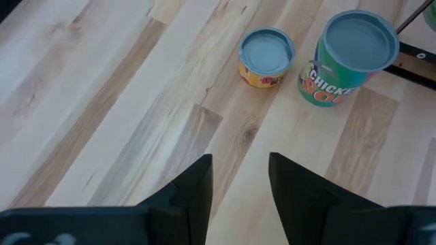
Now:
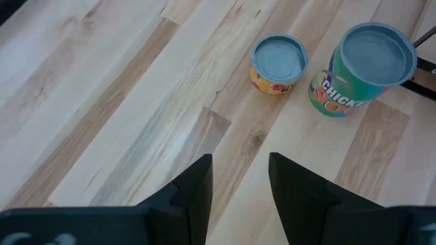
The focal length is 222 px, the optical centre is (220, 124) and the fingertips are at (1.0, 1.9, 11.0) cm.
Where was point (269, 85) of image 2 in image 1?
[258, 78]
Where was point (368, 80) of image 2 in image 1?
[353, 67]
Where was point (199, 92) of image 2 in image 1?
[189, 90]
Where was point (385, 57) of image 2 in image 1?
[369, 44]
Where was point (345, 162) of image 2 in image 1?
[337, 151]
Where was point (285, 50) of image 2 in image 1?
[272, 43]
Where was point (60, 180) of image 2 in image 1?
[58, 183]
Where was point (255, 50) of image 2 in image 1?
[242, 45]
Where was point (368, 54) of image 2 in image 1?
[352, 41]
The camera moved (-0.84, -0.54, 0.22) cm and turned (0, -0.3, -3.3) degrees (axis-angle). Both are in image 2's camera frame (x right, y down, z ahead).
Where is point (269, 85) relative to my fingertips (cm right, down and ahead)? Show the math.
Same point in image 1: (258, 78)
Lens distortion: small
With the camera's turn undone = (258, 78) rotated by (0, 0.3, 3.3) degrees = (262, 80)
Disparity in x = 262 - 269 = -7 px, too small to triangulate
Depth ~ 25.4 cm
Right of the camera = (x - centre x) * depth / focal length = (269 - 220) * 25.4 / 222 = 5.6 cm
Down from the camera = (y - centre y) * depth / focal length = (85 - 124) * 25.4 / 222 = -4.5 cm
Offset = (right, down, depth) - fingertips = (5.6, -4.5, 25.4) - (1.0, 1.9, 11.0) = (4.6, -6.4, 14.4) cm
Between the fingers? no
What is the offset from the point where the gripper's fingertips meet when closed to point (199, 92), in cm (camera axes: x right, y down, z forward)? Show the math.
Same point in image 1: (189, 90)
Lens distortion: small
With the camera's turn undone = (189, 90) rotated by (0, 0.3, 3.3) degrees = (192, 88)
Disparity in x = 192 - 199 = -7 px, too small to triangulate
Depth ~ 27.8 cm
Right of the camera = (x - centre x) * depth / focal length = (199 - 220) * 27.8 / 222 = -2.6 cm
Down from the camera = (y - centre y) * depth / focal length = (92 - 124) * 27.8 / 222 = -4.0 cm
Offset = (right, down, depth) - fingertips = (-2.6, -4.0, 27.8) - (1.0, 1.9, 11.0) = (-3.6, -5.9, 16.8) cm
Between the fingers? no
